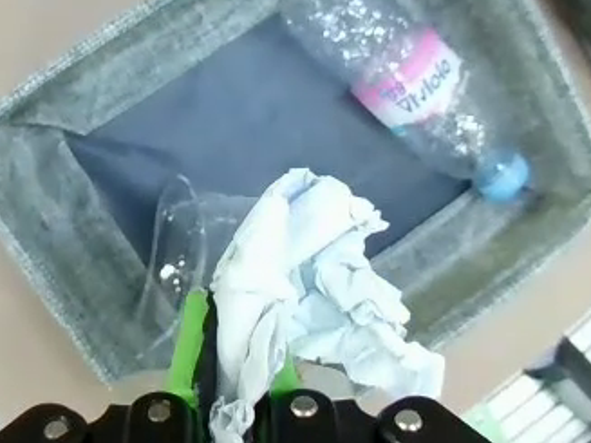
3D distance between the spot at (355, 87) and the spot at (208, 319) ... 226 millimeters
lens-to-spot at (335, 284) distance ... 152 millimeters
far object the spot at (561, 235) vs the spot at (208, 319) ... The spot at (561, 235)
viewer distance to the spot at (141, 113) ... 355 millimeters
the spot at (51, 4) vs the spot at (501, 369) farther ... The spot at (501, 369)
